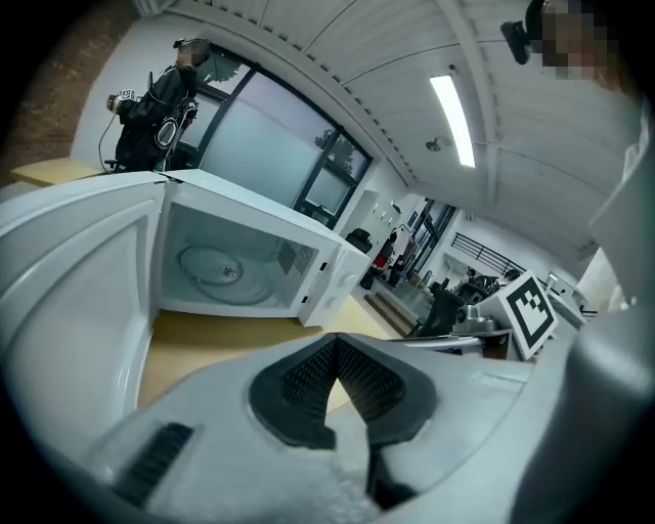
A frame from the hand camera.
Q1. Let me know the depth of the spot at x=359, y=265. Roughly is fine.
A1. Around 15 inches.

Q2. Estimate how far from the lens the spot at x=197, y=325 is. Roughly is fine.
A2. Around 9 inches.

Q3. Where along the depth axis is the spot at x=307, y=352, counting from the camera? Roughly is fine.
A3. Around 3 inches.

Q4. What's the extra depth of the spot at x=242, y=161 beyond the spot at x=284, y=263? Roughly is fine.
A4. Around 55 inches.

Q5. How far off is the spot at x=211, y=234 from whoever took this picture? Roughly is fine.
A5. Around 16 inches.

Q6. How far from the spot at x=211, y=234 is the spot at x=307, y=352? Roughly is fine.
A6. Around 20 inches.

